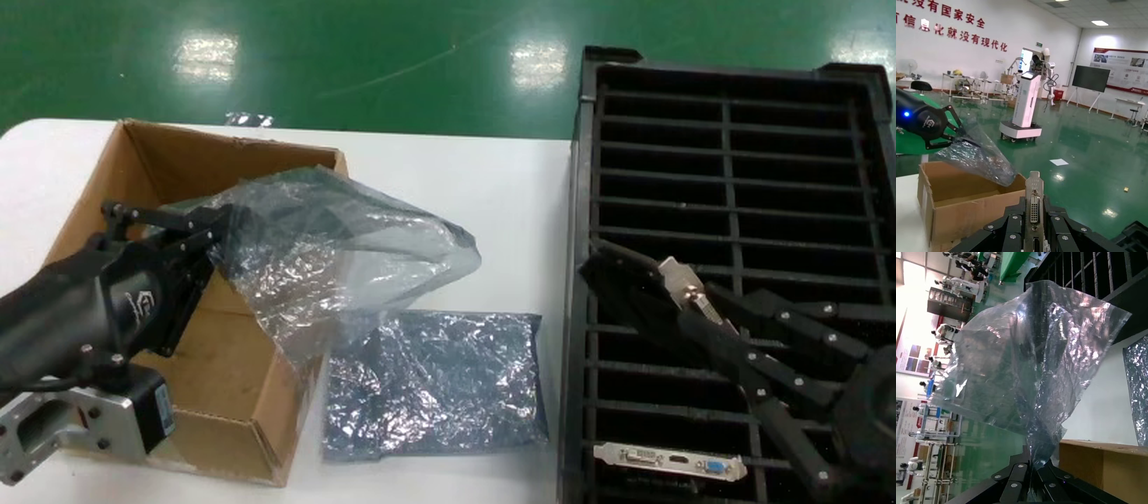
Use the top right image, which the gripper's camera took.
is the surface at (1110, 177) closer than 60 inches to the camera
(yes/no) no
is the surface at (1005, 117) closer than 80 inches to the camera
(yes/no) no
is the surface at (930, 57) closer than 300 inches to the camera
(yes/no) yes
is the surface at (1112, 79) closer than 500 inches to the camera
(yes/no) yes
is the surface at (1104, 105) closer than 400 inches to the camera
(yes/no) yes
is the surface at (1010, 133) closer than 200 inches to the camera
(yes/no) yes
